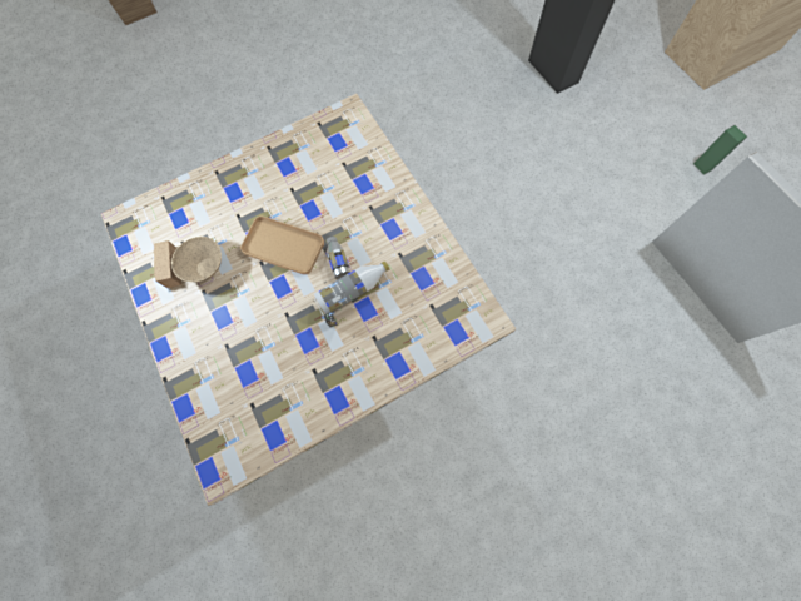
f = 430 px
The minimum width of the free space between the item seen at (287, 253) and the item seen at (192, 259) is 60 mm.
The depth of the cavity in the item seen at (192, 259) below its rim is 64 mm.
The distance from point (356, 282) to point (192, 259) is 502 mm.
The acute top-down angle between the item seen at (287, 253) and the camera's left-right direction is 20 degrees.
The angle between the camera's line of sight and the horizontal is 71 degrees.
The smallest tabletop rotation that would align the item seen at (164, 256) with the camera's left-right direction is 77 degrees.
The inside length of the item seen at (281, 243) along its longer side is 223 mm.
